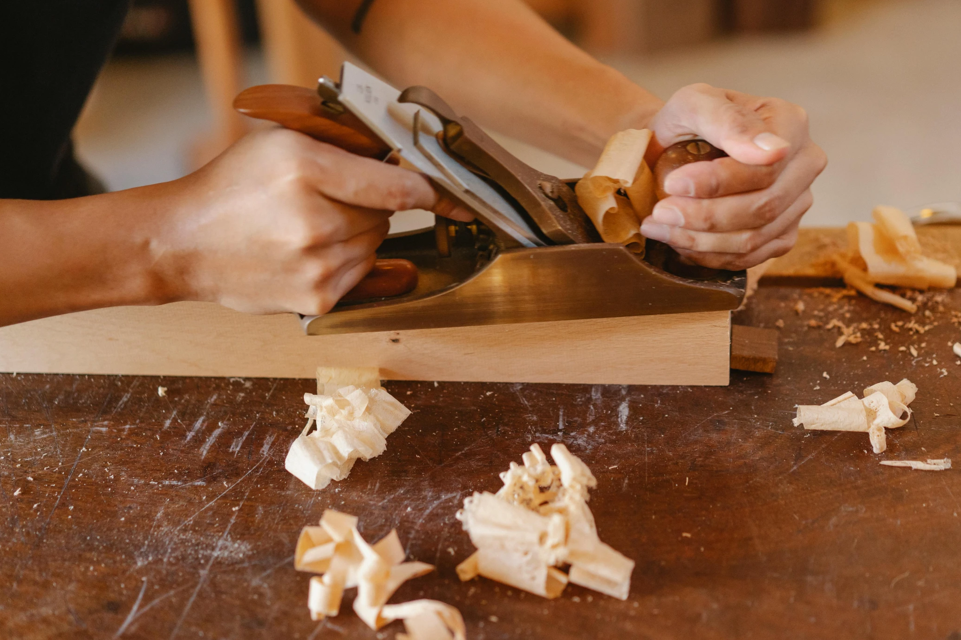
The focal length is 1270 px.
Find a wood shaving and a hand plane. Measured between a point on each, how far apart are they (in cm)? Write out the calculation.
Wood shaving: pixel (541, 529), depth ~ 56.4 cm
Hand plane: pixel (502, 233), depth ~ 63.1 cm
Gap across the image ~ 13.6 cm
Depth gap = 63.1 - 56.4 = 6.7 cm
Distance = sqrt(gap across the image**2 + depth gap**2) = sqrt(13.6**2 + 6.7**2) = 15.2 cm
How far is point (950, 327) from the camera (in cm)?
70.5
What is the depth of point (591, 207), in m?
0.664
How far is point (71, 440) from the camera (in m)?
0.661
